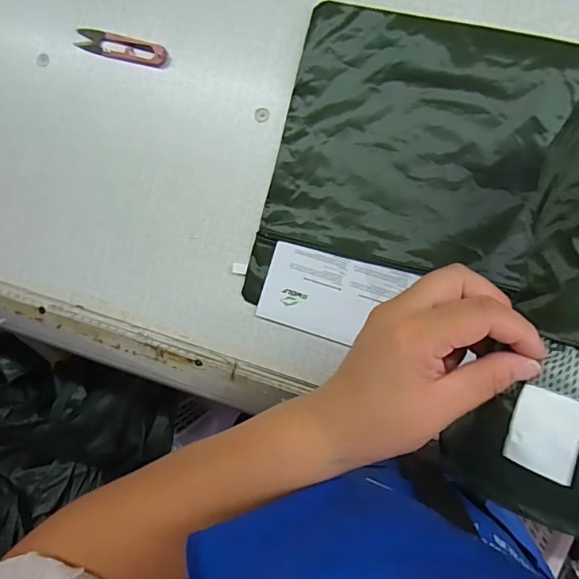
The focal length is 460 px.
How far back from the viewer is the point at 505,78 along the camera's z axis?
1.332 ft

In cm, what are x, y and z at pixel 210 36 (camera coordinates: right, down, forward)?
(-8.0, -25.8, 46.6)

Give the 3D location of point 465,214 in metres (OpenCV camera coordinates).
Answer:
(0.161, -0.070, 0.422)

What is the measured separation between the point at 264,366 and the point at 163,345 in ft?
0.352

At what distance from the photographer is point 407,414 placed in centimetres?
22.8

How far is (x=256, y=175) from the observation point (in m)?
0.453

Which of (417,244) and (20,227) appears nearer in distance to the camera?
(417,244)

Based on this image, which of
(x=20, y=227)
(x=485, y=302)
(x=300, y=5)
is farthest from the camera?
(x=20, y=227)

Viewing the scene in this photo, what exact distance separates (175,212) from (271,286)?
0.413 feet

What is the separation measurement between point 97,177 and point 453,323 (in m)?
0.408

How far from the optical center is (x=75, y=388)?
91.3 centimetres

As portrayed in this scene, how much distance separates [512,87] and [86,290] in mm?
454

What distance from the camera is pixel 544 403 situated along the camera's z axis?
229 mm

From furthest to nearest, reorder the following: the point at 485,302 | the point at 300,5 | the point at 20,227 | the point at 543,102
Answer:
the point at 20,227 > the point at 300,5 > the point at 543,102 > the point at 485,302

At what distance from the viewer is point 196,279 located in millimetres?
459

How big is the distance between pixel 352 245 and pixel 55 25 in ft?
1.307

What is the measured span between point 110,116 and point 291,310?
280 mm

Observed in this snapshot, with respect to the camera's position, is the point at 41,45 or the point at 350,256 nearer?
the point at 350,256

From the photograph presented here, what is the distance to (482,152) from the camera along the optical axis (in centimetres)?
41.5

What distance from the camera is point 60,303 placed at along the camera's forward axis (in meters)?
0.483

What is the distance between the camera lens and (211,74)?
465 mm

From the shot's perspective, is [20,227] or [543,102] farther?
[20,227]

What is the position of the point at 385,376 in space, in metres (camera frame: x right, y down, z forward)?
(0.047, 0.042, 0.223)
